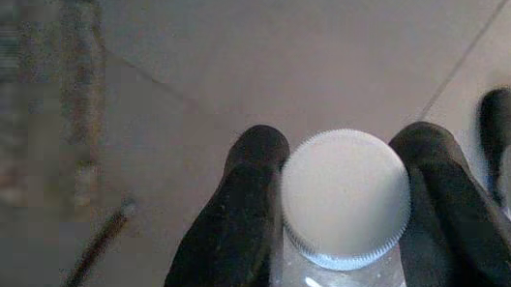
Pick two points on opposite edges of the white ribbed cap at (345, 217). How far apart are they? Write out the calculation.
Actual size ≈ 2.9 cm
Edge pixels: (345, 129), (345, 270)
Size in the image = 270 - 129 = 141 px
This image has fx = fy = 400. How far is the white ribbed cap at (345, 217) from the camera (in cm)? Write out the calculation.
Depth = focal length * actual size / size in the image = 400 * 2.9 / 141 = 8.2 cm
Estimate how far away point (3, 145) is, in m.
0.79
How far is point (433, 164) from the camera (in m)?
0.08
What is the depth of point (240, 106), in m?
0.65
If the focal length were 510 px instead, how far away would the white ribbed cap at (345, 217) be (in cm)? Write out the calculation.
Depth = focal length * actual size / size in the image = 510 * 2.9 / 141 = 10.5 cm
